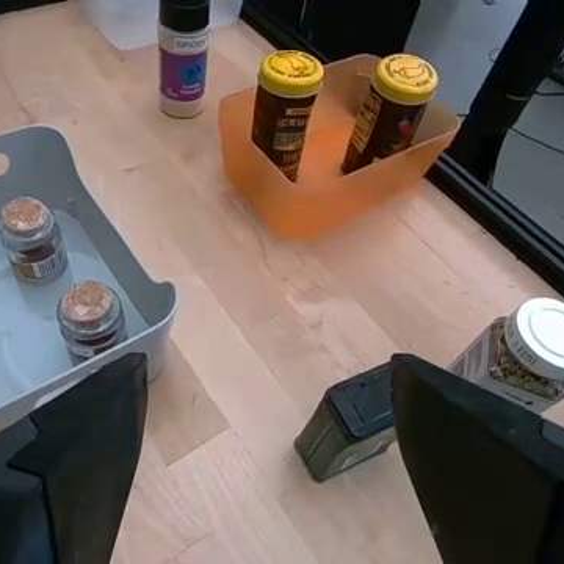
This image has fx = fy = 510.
### What lateral correction lines the TCP up with the white-lidded jar seen at (533, 359)?
15.1 cm to the right, approximately.

